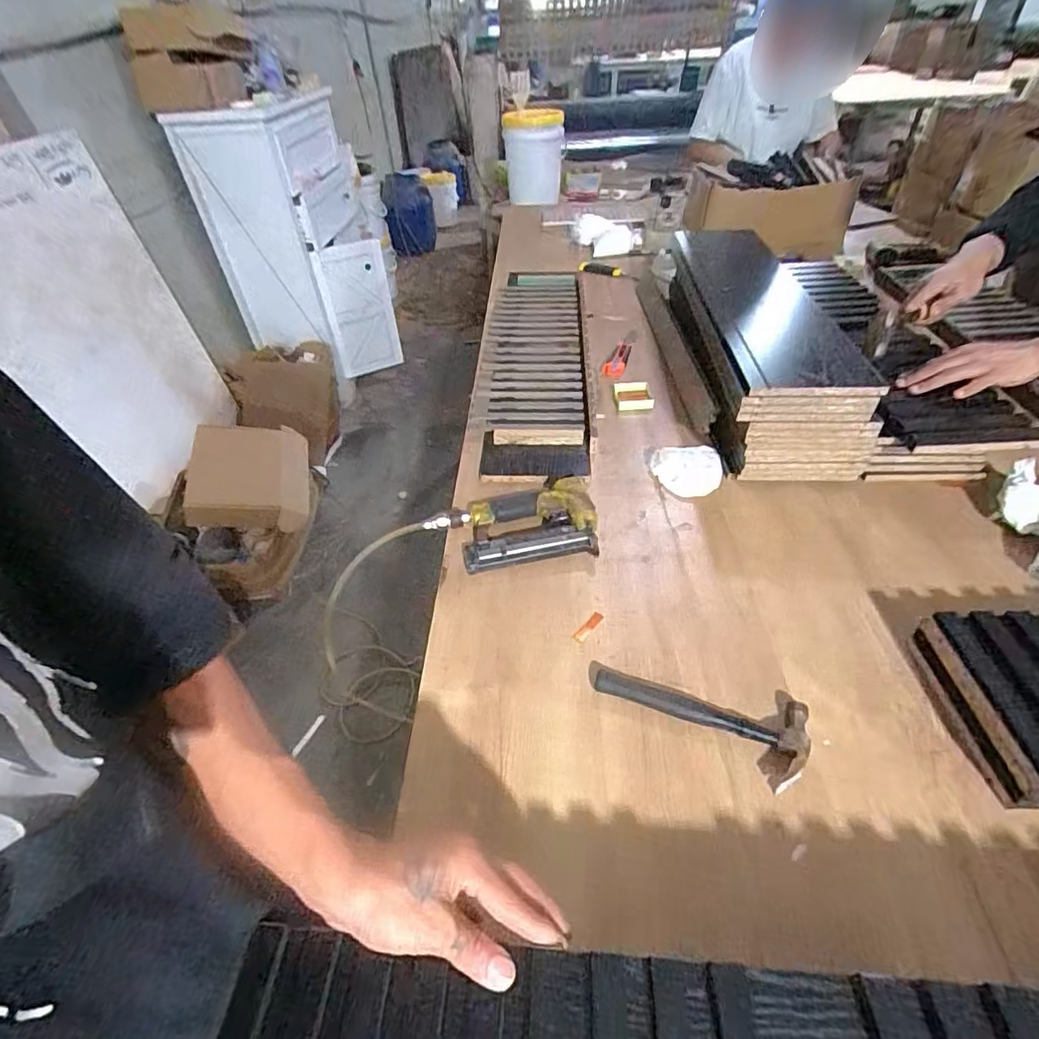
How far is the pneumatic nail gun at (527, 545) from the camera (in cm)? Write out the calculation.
Edge pixels: (463, 546), (597, 528)
Physical span: about 19.1 cm
Span in the image = sqrt((597 - 463)^2 + (546 - 528)^2) = 135 px
Focal length: about 520 px
Distance from the camera = focal length * physical span / span in the image = 520 * 19.1 / 135 = 73.6 cm
